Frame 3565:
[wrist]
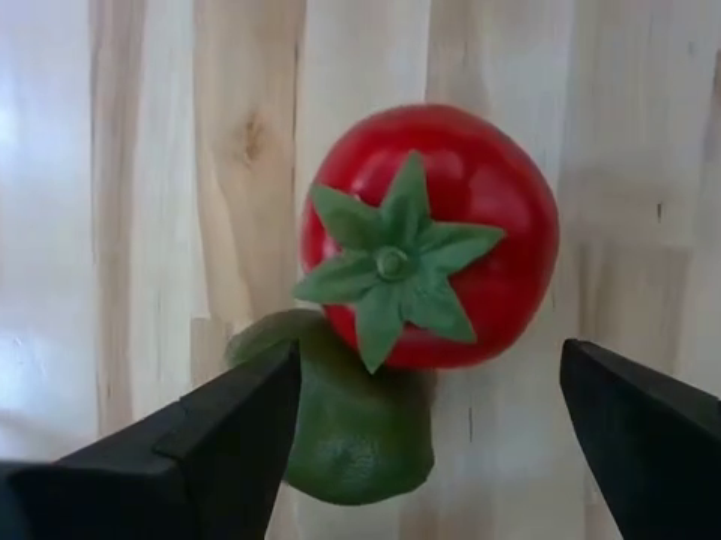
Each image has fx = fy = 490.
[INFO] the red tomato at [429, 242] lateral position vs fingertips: 0.001 meters to the left
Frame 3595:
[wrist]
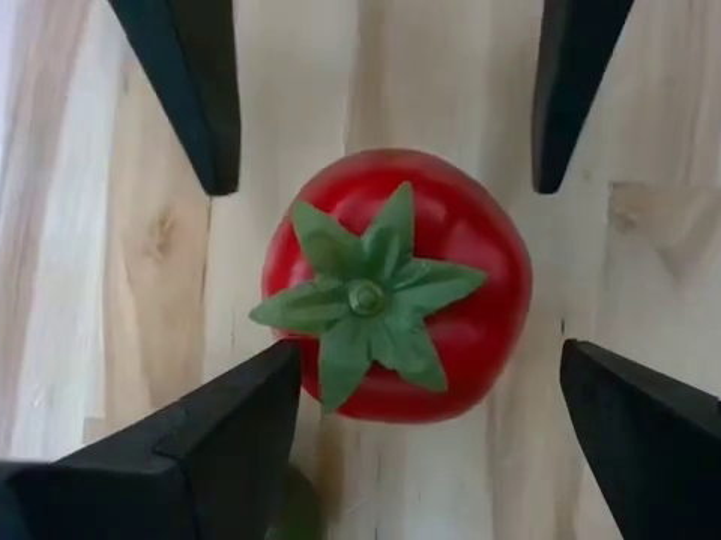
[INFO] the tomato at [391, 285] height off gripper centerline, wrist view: 0.018 meters up
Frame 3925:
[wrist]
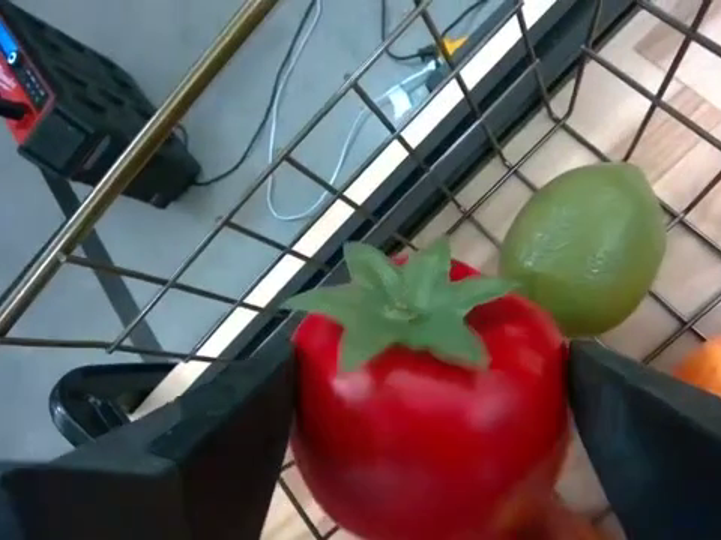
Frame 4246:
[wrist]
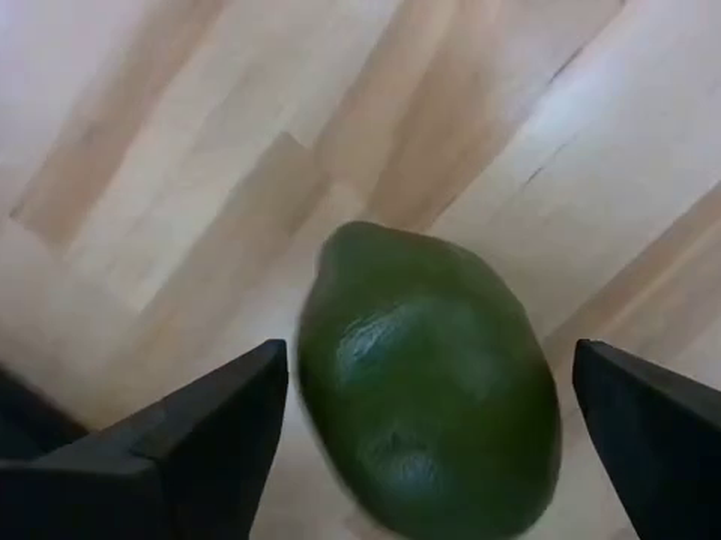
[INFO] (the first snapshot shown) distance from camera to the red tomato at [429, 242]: 0.107 meters
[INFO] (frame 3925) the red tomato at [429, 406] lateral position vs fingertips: 0.003 meters to the left
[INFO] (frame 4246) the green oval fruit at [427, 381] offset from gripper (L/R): 0.003 meters to the left
